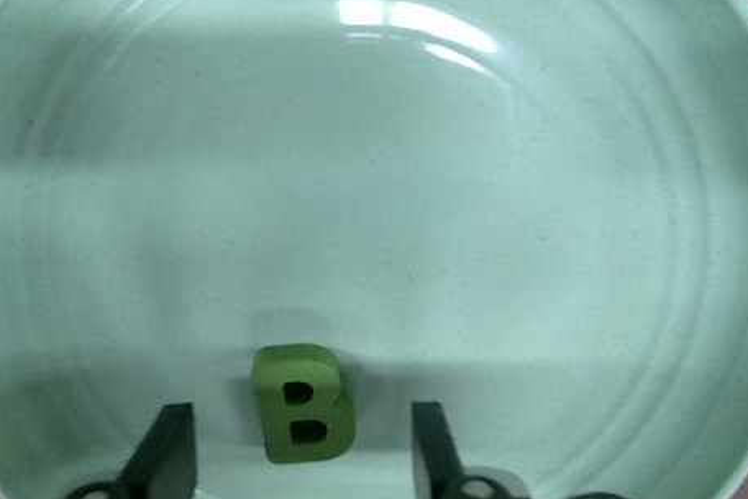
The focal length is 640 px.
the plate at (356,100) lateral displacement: Right 1.4 cm
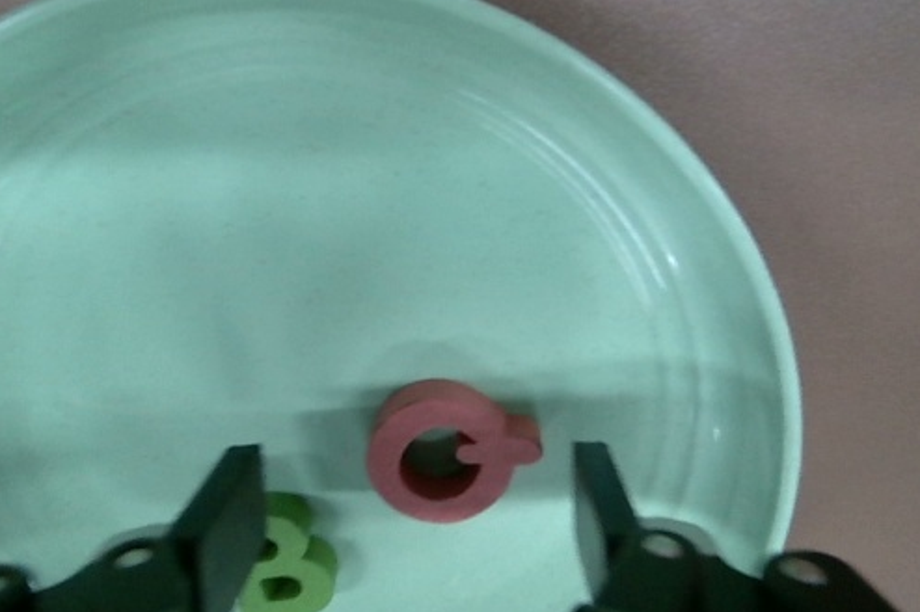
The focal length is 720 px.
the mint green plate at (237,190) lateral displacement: Left 3.6 cm
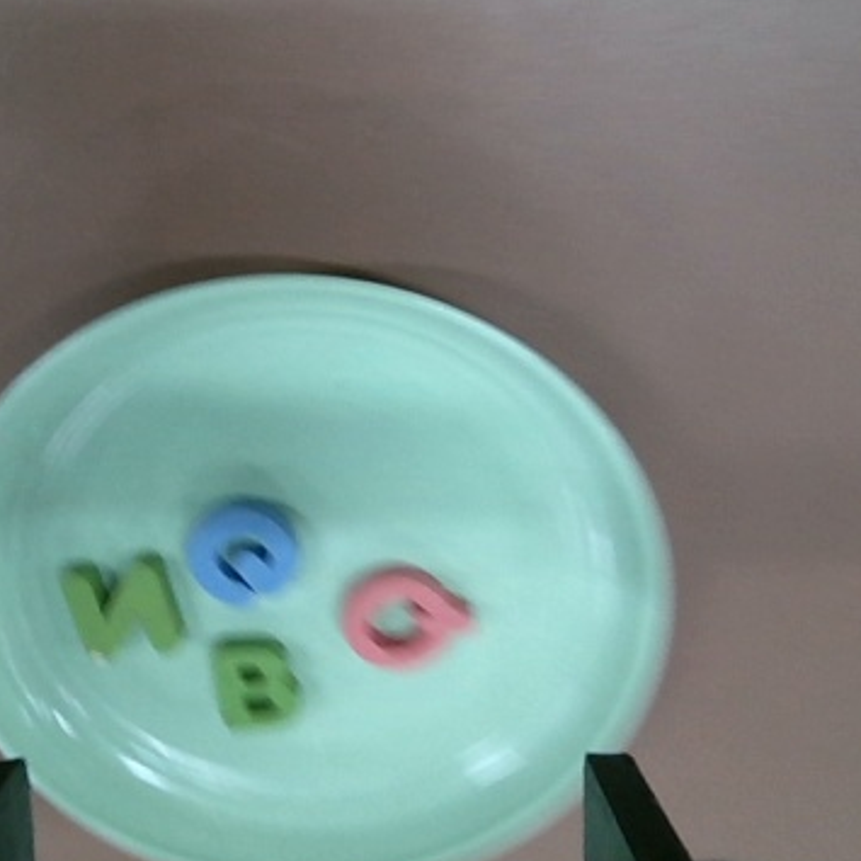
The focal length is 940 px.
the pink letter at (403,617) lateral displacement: Right 2.2 cm
